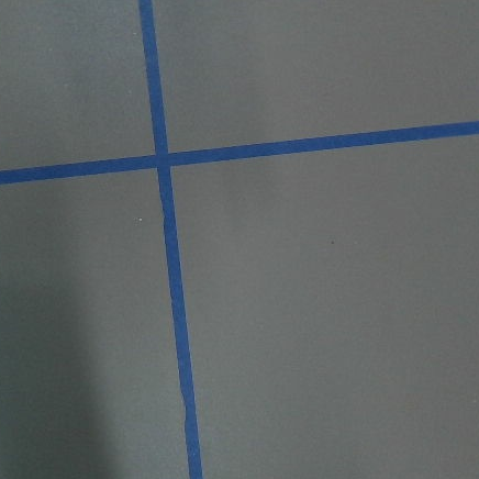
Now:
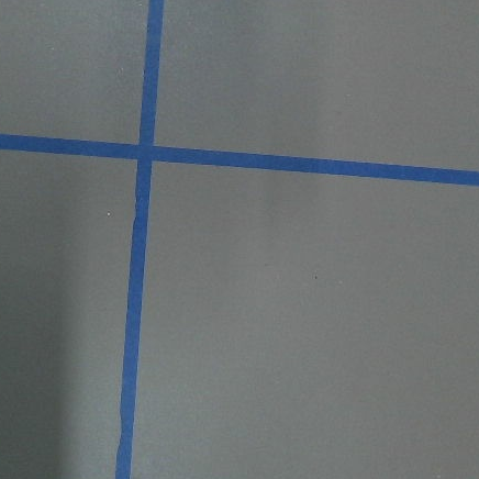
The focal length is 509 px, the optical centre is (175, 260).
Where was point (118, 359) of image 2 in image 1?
[171, 345]
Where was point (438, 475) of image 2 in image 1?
[473, 398]
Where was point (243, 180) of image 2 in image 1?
[252, 169]
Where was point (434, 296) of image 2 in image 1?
[439, 240]
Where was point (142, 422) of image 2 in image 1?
[201, 396]
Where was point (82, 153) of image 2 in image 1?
[108, 170]
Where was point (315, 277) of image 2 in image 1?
[331, 242]
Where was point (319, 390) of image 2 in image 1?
[352, 341]
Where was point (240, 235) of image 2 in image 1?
[257, 217]
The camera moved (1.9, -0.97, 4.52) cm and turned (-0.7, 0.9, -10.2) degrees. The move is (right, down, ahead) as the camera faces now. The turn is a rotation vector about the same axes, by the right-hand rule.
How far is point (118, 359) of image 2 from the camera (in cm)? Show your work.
Match in image 1: (171, 345)
Lens distortion: small
Without the rotation = (171, 345) rotated by (0.7, -0.9, 10.2) degrees = (149, 336)
Disparity in x = 149 - 118 = 31 px
Pixels from centre = 149 - 175 = -26 px
Depth = (focal length × move right - pixels from centre × move ahead) / disparity = (509 × 1.9 - (-26) × 4.52) / 31 = (967.1 - (-117.52)) / 31 = 1084.62 / 31 = 35.0 cm
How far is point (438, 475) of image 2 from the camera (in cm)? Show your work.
Match in image 1: (473, 398)
Lens distortion: small
Without the rotation = (473, 398) rotated by (0.7, -0.9, 10.2) degrees = (433, 439)
Disparity in y = 439 - 475 = -36 px
Pixels from centre = 439 - 260 = 179 px
Depth = (focal length × move down - pixels from centre × move ahead) / disparity = (509 × (-0.97) - 179 × 4.52) / (-36) = (-493.73 - 809.08) / (-36) = -1302.81 / (-36) = 36.2 cm
